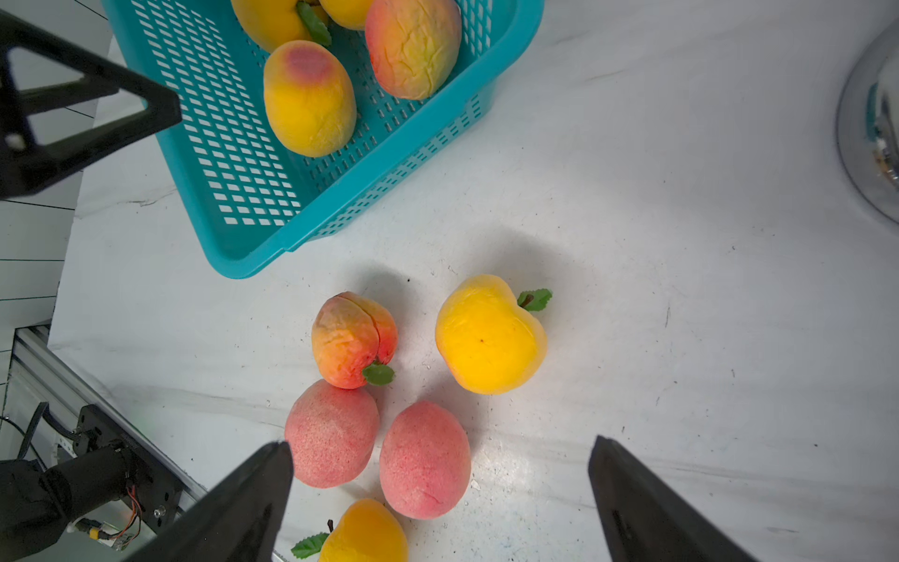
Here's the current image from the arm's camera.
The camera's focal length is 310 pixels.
Does the bright yellow peach at 310,102 stay within the width that fits between gripper fingers opened to 10 centimetres?
A. Yes B. No
Answer:
A
For the teal basket at 263,197 to reach the bright yellow peach at 310,102, which vertical direction in the image does it need to move?
A. up B. down
Answer:
A
For the bright yellow peach at 310,102 to reach the location of the pink-orange peach at 332,420, what distances along the camera's left/right, up/down and forward/back are needed?
A. 1.7 centimetres to the right, 23.0 centimetres up, 0.1 centimetres forward B. 1.7 centimetres to the right, 23.0 centimetres down, 0.1 centimetres forward
Answer:
B
Suppose the fingers open to 17 centimetres. Is the pink-orange peach at 332,420 narrow enough to slip between them?
A. No B. Yes
Answer:
B
Which way does the teal basket at 263,197 need to move, left or right, to be horizontally centred in the photo?
A. right B. left
Answer:
A
